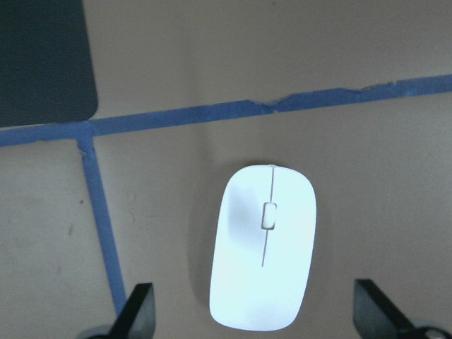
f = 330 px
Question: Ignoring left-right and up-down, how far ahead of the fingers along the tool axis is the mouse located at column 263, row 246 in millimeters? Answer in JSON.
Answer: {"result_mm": 37}

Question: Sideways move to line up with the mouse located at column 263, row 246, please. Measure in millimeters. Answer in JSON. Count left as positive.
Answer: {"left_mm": -9}

